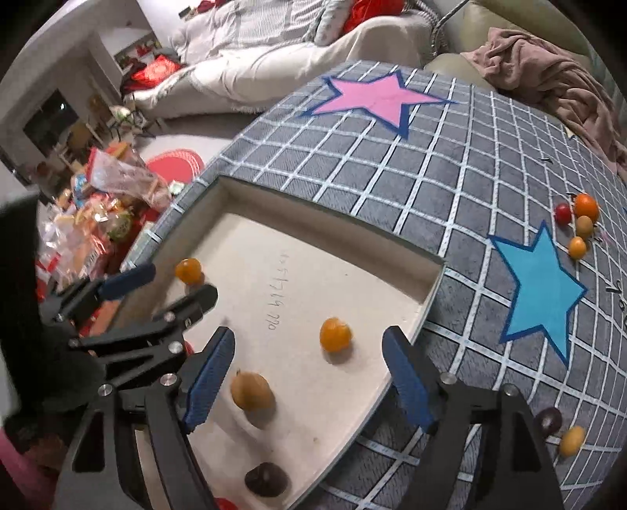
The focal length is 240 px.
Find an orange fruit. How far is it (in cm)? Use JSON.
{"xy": [336, 335], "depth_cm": 14.0}
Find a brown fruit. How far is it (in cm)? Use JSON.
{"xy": [251, 392], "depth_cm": 13.1}
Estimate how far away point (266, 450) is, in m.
0.127
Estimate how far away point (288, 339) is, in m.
0.159
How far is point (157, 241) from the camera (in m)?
0.231
